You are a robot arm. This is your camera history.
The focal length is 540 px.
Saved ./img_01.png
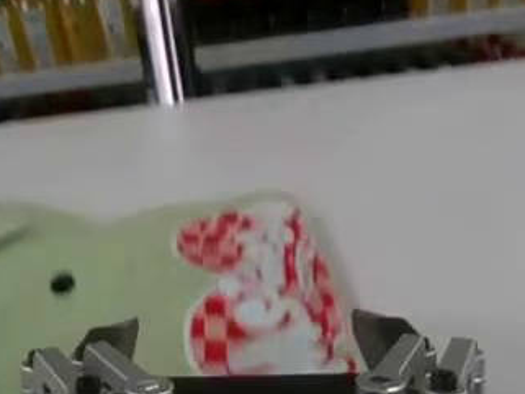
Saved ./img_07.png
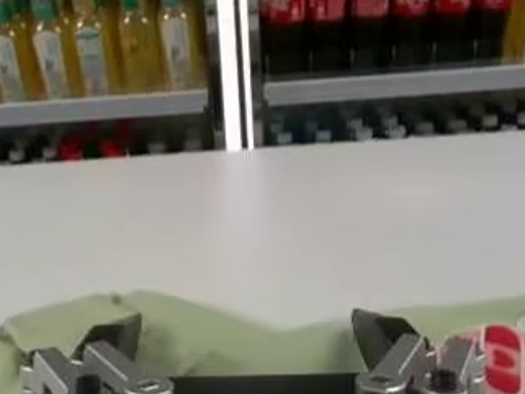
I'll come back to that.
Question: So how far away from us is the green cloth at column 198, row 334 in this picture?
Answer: roughly 11 inches

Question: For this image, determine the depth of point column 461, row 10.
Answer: roughly 37 inches

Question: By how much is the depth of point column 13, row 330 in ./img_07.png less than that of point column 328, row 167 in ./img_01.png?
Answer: 7 inches

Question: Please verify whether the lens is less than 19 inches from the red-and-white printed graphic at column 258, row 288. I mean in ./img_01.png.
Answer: yes

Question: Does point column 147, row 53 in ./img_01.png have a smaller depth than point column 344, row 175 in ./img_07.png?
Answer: no

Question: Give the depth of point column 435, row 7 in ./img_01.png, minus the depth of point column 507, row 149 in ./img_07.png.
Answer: 24 inches

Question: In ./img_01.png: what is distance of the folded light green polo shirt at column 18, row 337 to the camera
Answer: roughly 12 inches

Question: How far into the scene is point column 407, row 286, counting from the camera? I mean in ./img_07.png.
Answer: roughly 12 inches

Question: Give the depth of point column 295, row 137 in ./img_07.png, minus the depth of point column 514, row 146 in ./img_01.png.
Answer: 28 inches

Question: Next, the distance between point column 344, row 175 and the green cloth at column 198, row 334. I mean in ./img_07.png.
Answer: roughly 8 inches

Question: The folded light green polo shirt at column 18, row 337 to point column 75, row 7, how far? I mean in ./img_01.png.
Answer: roughly 34 inches

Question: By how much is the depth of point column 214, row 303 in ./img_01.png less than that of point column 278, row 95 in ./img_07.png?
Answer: 24 inches

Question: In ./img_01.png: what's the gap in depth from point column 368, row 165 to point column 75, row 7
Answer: roughly 22 inches

